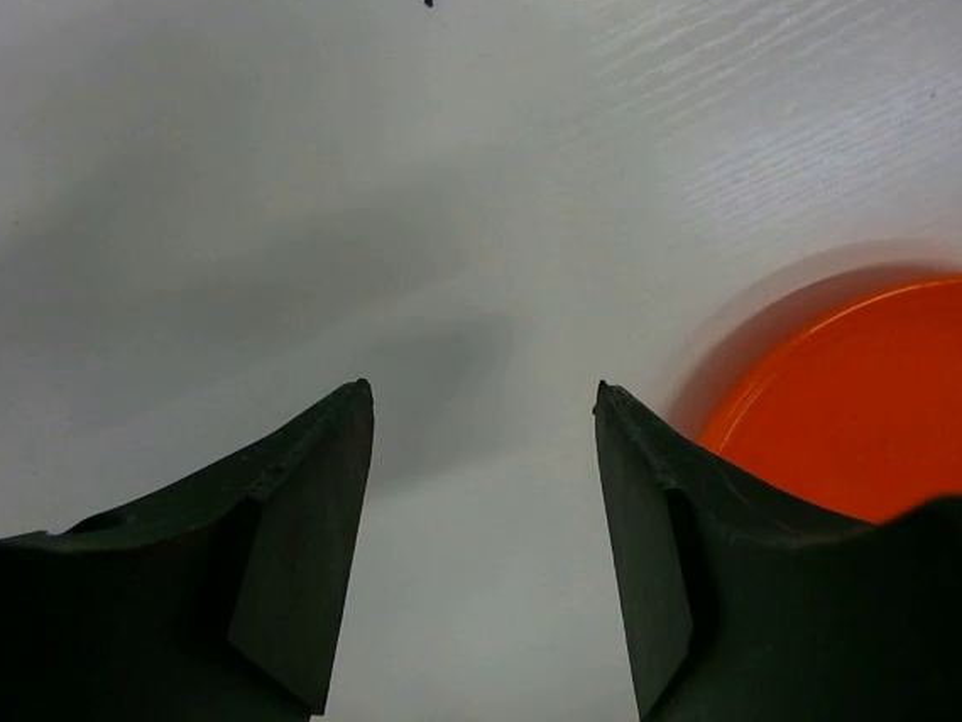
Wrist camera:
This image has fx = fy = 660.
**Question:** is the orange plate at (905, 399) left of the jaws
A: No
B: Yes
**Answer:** A

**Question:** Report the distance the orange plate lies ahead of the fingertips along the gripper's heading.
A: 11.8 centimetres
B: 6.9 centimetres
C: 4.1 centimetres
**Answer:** C

